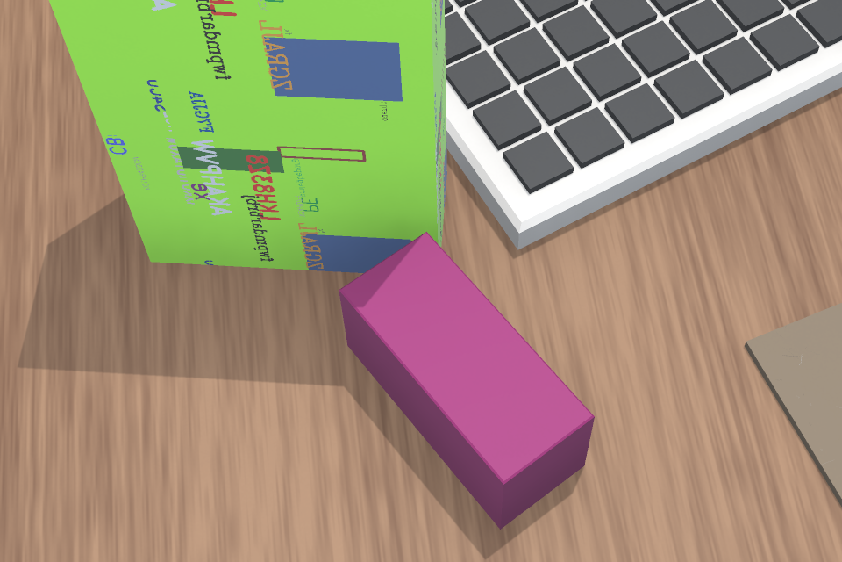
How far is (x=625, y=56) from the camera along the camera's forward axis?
45.2 cm

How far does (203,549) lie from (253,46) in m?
0.144

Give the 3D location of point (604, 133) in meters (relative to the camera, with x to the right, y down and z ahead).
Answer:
(0.058, -0.046, 0.433)

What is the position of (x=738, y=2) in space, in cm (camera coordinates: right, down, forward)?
(10.6, -9.3, 45.8)

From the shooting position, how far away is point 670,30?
1.485 feet

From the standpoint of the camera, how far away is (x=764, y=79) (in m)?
0.445

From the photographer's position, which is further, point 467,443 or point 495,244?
point 495,244

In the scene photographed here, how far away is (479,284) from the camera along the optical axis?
42.7 cm

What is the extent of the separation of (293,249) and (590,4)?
0.134 metres

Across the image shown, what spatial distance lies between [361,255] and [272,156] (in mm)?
55

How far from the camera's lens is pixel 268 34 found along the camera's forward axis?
331 millimetres

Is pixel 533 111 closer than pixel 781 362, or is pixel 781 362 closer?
pixel 781 362

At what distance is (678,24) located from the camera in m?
0.454

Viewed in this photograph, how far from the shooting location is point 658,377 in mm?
409

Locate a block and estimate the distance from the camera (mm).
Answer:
[466, 378], 371 mm

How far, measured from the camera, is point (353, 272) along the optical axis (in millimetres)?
429

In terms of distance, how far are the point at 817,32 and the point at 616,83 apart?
0.071m
